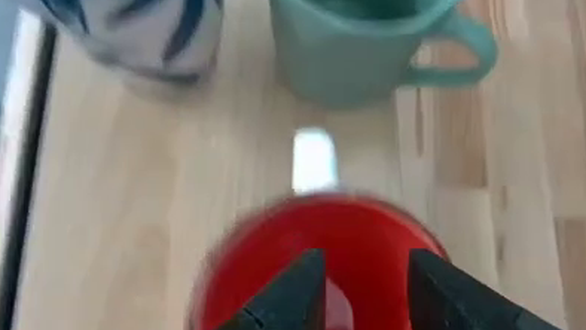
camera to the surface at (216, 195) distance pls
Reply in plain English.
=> Roughly 265 mm.
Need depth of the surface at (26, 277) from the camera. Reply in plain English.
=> Maybe 248 mm.
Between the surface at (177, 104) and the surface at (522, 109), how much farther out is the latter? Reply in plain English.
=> It's 58 mm farther away.
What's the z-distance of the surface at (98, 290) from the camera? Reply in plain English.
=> Close to 247 mm.
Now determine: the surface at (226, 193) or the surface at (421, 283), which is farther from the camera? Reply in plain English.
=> It's the surface at (226, 193).
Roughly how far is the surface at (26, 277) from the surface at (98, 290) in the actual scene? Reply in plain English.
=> About 36 mm, straight-line.
